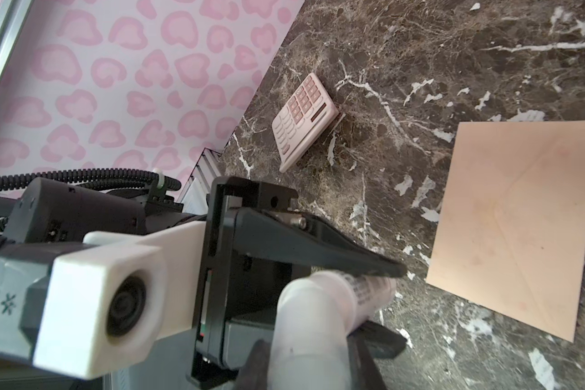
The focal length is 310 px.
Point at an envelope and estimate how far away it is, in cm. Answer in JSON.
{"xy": [507, 256], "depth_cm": 26.4}
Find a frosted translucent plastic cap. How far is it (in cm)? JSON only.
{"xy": [310, 376], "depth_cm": 7.9}
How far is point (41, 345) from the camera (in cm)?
8.9
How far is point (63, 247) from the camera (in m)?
0.106
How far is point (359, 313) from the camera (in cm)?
12.3
